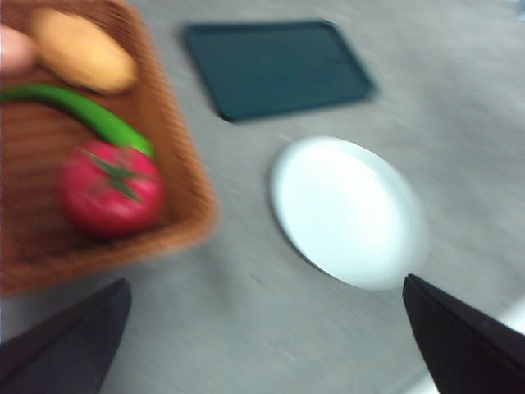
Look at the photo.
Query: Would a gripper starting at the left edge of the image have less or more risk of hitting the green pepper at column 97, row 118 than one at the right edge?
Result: more
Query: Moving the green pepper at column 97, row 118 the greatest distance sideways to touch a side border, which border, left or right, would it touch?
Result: right
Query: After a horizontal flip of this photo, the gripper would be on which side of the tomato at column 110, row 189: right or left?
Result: left
